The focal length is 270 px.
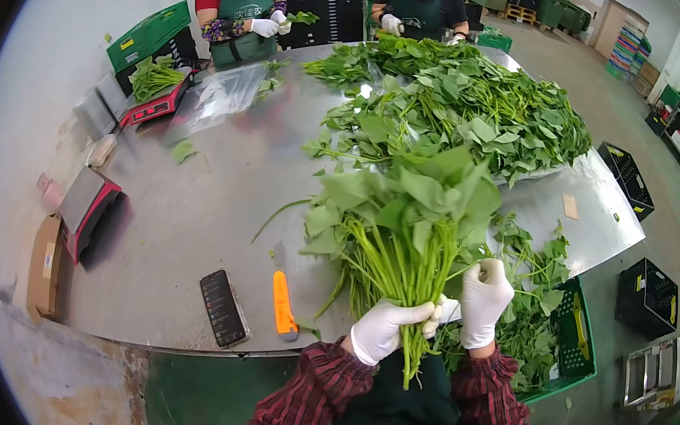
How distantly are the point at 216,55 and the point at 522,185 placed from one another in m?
1.491

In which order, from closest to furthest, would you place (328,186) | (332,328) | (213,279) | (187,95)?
(328,186) → (332,328) → (213,279) → (187,95)

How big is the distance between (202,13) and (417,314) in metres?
1.444

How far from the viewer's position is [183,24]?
1400 mm

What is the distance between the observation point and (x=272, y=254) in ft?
1.874

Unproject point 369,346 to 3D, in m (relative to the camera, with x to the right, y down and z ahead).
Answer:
(0.032, 0.166, 0.299)

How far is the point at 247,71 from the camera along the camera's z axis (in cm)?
104.6

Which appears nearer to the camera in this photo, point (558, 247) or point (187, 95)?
point (558, 247)

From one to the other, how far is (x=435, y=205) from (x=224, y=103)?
0.969 m

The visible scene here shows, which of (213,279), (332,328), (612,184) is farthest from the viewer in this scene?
(612,184)

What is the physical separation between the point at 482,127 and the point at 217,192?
2.256 ft

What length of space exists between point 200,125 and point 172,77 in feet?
1.219

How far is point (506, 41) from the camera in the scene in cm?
226.0

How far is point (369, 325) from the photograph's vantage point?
305mm

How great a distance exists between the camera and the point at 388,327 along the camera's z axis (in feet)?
0.974

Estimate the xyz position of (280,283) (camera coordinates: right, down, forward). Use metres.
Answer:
(-0.121, 0.142, 0.517)

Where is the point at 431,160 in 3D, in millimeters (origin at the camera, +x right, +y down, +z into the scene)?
(85, -49, 238)

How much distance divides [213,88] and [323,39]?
177.4 cm

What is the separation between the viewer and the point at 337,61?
91.8cm

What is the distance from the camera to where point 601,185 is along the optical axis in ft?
1.963

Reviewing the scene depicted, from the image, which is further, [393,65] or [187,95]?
[187,95]

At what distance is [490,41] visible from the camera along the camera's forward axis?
2.432m

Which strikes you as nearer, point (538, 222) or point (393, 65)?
point (538, 222)
